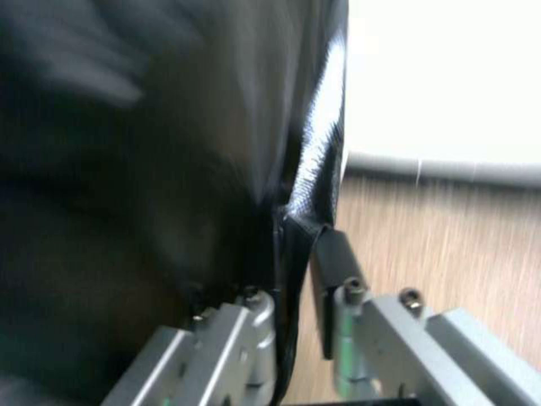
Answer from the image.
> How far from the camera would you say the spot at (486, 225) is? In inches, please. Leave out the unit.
16.7
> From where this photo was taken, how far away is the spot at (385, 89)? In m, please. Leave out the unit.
0.395
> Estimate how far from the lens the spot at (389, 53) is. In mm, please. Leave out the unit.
365
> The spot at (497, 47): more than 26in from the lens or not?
no
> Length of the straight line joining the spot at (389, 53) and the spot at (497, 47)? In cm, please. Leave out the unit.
12.5
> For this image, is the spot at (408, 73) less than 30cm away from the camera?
no
